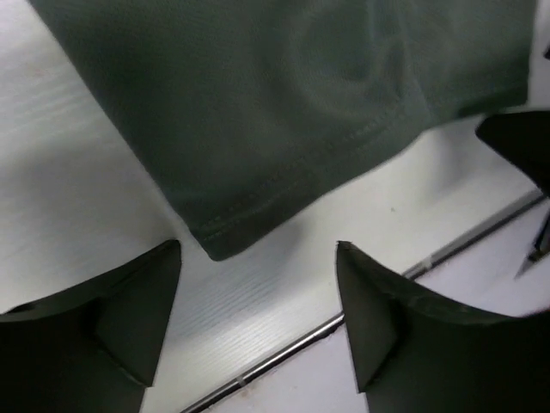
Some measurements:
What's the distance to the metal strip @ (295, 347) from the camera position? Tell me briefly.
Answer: The camera is separated from the metal strip @ (295, 347) by 23.4 cm.
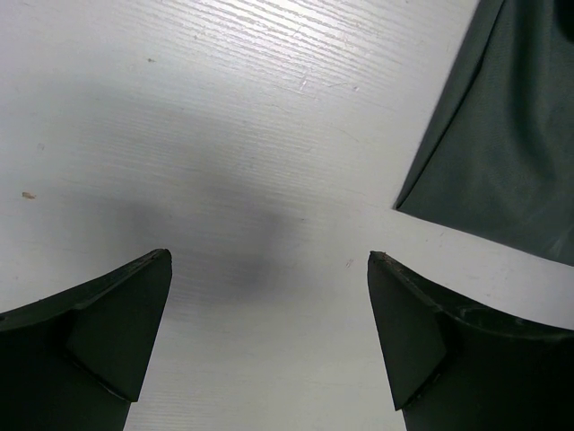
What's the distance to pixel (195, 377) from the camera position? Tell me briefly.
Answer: The camera is separated from pixel (195, 377) by 26.0 cm.
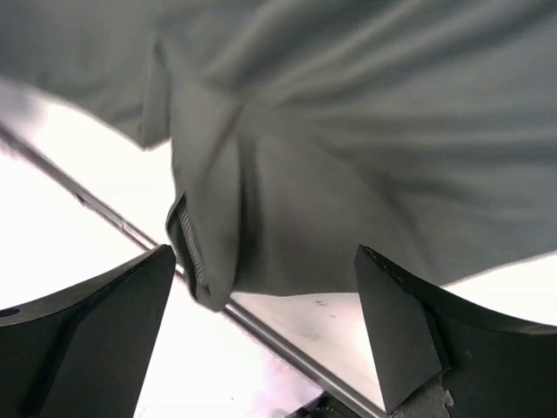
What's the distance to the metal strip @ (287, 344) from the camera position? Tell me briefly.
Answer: The camera is separated from the metal strip @ (287, 344) by 24.4 cm.
